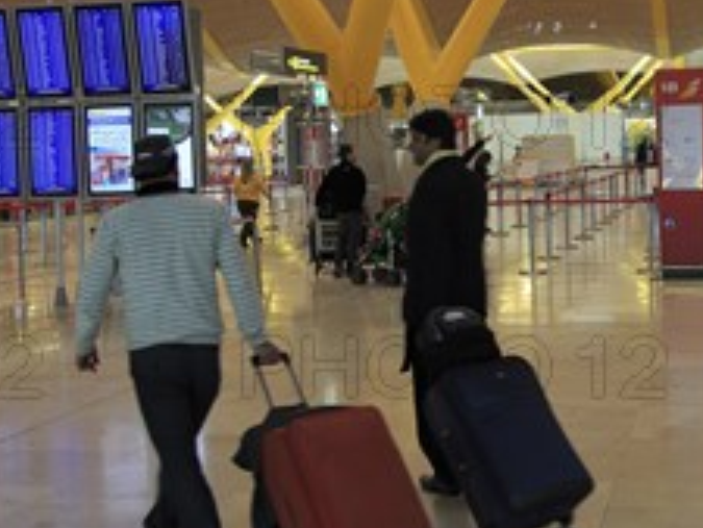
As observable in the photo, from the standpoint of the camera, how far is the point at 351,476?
4820mm

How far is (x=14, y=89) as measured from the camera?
39.2 feet

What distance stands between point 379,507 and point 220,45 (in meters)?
63.8

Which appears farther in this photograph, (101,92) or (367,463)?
(101,92)

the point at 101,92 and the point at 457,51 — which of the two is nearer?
the point at 101,92

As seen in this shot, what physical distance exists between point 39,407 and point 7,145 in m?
3.68

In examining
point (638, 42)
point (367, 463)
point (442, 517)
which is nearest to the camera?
point (367, 463)

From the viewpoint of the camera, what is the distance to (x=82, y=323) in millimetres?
5159

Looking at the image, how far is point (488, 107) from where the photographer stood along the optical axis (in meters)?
76.5

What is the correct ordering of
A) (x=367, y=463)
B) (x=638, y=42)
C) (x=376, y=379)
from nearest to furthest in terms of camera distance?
1. (x=367, y=463)
2. (x=376, y=379)
3. (x=638, y=42)

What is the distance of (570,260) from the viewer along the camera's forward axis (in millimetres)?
18248

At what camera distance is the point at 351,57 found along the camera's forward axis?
21193 millimetres

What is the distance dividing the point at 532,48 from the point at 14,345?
65.3m

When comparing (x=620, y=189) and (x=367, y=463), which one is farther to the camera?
(x=620, y=189)

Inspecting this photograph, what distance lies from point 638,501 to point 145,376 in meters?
2.36

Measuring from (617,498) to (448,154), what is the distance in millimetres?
1783

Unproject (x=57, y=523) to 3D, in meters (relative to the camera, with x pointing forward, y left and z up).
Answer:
(6.20, 1.29, -1.16)

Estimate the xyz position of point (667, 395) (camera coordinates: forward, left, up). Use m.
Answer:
(8.39, -2.05, -0.86)

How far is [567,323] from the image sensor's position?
39.5ft

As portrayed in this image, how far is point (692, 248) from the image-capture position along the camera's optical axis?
15043mm

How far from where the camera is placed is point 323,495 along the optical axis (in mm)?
4755

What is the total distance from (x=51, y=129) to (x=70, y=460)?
510 cm

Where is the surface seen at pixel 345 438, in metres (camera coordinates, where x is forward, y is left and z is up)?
(4.86, 0.01, -0.63)
